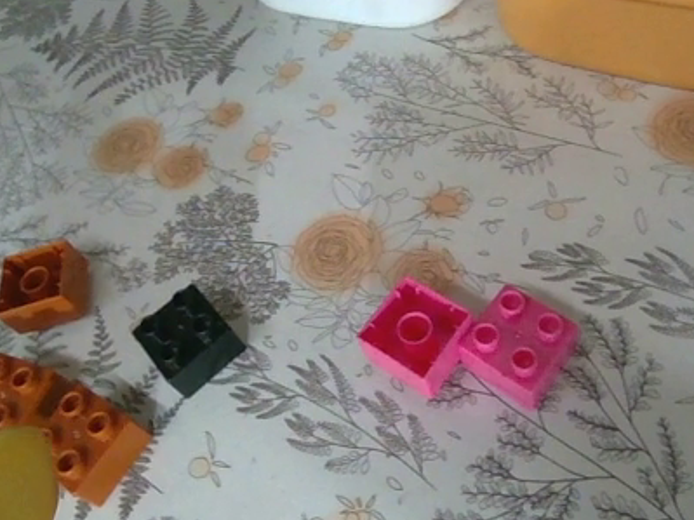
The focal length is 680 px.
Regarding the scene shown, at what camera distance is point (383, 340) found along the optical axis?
0.838 ft

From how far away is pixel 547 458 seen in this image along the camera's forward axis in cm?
24.0

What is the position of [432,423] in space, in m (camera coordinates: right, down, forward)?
(0.032, 0.060, 0.256)

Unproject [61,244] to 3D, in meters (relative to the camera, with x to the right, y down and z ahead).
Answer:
(-0.130, -0.008, 0.315)

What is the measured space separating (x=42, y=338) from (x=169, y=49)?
7.60 inches

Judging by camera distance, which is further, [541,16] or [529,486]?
[541,16]

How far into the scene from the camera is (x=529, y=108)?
32.4 cm

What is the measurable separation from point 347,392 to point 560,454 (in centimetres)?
8.2

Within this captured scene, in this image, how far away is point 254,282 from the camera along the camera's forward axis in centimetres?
30.8

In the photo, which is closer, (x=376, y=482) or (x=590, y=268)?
(x=376, y=482)

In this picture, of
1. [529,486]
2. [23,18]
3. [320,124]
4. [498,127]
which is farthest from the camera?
[23,18]

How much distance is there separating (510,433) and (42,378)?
185 mm

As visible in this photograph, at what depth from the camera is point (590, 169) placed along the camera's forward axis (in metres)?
0.30

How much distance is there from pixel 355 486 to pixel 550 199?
0.14 meters

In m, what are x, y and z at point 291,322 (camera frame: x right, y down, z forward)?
(-0.023, 0.026, 0.292)

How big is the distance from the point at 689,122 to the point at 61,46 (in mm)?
381

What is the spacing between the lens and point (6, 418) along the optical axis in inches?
10.69

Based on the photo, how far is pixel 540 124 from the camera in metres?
0.32

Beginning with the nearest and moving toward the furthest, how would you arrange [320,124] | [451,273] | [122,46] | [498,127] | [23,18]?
[451,273], [498,127], [320,124], [122,46], [23,18]

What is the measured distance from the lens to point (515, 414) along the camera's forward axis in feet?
0.82

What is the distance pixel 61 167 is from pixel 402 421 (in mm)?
241

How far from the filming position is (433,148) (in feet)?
1.06

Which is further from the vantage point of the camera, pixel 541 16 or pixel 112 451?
pixel 541 16
